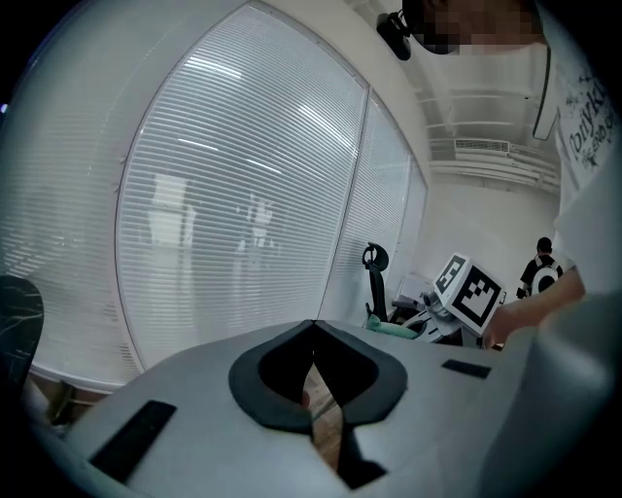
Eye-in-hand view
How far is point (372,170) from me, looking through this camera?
About 107.1 cm.

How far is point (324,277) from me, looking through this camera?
About 98.6 cm.

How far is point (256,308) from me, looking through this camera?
About 71.6 cm.

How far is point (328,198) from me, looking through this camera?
About 85.7 cm.

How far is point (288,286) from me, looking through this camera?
About 81.4 cm.

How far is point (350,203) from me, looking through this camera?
About 98.5 cm.

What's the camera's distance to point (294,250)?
About 79.3 cm.

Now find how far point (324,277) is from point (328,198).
About 51.6 cm.

